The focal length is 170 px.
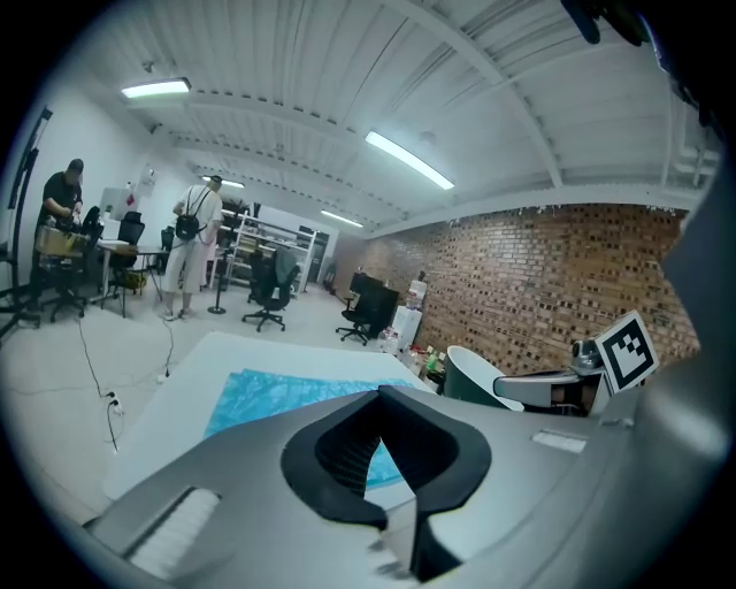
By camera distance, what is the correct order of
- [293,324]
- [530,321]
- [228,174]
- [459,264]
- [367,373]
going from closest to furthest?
[367,373] → [530,321] → [459,264] → [293,324] → [228,174]

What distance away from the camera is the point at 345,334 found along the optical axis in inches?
120.26

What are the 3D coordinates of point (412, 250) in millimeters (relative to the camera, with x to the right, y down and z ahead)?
(781, -909, 3226)

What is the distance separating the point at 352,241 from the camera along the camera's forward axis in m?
5.48

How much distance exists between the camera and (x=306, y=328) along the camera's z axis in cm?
269.6

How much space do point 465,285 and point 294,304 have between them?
3.50 m

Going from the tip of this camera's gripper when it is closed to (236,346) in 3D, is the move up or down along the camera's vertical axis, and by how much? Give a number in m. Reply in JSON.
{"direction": "down", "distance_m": 0.111}

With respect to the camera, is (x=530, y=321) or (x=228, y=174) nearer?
(x=530, y=321)

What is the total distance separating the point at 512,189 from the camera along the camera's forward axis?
63.25 inches

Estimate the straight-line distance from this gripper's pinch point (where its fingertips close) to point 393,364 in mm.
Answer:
680

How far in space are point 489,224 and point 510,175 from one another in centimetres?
67.9

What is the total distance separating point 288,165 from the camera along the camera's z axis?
2.65m

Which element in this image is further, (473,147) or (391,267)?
(391,267)

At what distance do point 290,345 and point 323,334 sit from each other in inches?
85.92

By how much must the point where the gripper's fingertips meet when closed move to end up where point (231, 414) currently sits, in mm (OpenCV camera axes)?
(-291, 185, 145)

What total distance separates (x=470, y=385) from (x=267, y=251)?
468.7cm

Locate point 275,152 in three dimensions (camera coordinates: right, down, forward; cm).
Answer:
(-170.6, -257.9, 231.6)

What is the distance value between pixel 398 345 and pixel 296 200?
4583mm

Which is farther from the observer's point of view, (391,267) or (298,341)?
(391,267)

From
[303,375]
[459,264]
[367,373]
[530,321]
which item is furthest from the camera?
[459,264]

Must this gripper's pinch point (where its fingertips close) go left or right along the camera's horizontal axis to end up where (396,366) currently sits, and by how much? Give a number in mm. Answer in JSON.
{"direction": "right", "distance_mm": 99}

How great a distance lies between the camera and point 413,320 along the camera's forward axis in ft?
8.17

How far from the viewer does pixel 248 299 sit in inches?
118.78

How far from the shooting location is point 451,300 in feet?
7.25

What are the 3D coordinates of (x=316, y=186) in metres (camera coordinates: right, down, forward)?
(-1.249, -2.526, 3.479)

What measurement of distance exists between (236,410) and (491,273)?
2285 mm

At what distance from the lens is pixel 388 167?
2.27 meters
